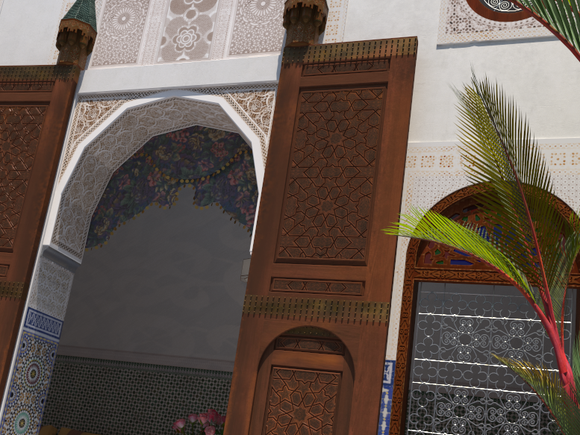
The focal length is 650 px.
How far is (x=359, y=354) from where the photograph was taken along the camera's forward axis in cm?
235

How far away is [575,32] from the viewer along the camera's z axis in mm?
1525

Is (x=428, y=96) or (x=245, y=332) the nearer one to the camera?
(x=245, y=332)

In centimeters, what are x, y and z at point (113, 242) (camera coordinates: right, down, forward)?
(-157, 22, 576)

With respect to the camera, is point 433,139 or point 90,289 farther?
point 90,289

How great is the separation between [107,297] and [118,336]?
38 centimetres

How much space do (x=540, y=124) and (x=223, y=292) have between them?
3207 mm

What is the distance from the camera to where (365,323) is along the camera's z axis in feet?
7.85

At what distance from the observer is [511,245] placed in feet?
5.75

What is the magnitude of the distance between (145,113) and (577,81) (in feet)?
6.25

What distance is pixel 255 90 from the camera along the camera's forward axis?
3.02 m

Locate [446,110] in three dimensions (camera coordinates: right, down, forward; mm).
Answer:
(624, -421, 2720)

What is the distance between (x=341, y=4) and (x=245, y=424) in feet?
6.20

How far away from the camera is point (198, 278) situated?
17.7 feet

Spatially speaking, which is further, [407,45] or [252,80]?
[252,80]

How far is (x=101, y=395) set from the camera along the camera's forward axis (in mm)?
5212

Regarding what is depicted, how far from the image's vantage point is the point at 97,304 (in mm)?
5561

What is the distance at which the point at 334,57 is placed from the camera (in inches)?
114

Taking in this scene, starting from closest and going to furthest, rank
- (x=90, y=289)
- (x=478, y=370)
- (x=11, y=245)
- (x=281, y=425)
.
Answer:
1. (x=281, y=425)
2. (x=11, y=245)
3. (x=478, y=370)
4. (x=90, y=289)

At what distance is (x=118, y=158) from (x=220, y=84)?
0.70 metres

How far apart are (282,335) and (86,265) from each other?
12.2 feet

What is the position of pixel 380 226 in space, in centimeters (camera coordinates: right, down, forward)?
(34, 4, 253)

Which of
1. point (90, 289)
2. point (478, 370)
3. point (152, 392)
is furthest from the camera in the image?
point (90, 289)
